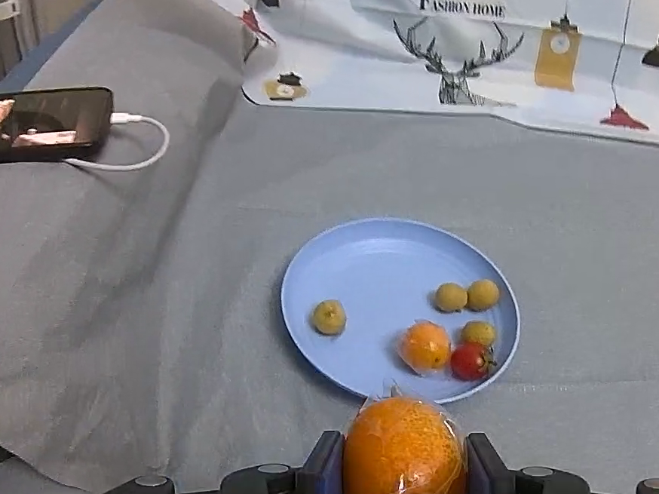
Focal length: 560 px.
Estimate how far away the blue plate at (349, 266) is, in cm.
45.5
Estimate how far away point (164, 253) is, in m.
0.440
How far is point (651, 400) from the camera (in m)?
0.452
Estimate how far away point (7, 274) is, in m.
0.255
